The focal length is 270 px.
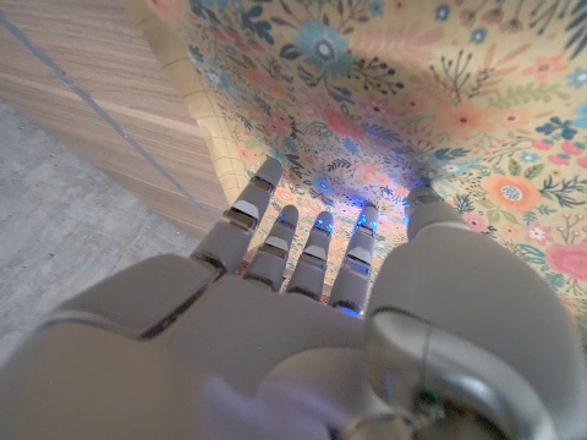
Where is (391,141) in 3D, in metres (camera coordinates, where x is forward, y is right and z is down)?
(0.108, 0.041, -0.030)

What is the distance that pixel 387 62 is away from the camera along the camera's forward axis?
8.7 centimetres

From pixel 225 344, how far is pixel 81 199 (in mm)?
593

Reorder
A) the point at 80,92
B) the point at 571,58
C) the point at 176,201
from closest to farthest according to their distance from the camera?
the point at 571,58 < the point at 80,92 < the point at 176,201

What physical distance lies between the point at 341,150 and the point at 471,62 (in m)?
0.060

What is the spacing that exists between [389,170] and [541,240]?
0.225 feet

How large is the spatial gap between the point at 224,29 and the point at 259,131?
0.043 metres

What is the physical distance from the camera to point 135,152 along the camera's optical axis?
1.176ft

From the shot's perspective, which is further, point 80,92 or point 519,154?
point 80,92

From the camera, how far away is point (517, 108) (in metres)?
0.076

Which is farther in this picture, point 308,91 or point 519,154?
point 308,91

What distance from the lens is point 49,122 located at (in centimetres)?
40.9

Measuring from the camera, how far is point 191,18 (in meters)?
0.113

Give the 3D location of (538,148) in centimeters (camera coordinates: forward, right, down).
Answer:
(8.1, 8.1, -2.2)

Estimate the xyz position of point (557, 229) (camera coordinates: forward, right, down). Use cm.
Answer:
(9.6, 10.4, 0.3)

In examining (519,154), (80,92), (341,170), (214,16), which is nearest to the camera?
(519,154)

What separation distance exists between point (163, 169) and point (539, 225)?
1.254 feet

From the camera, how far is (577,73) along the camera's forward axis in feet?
0.210

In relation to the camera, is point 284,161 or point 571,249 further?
point 284,161

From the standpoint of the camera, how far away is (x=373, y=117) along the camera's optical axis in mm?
105

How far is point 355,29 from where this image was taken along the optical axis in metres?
0.085

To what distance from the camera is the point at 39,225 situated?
48.7cm

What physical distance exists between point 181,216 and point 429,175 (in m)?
0.561
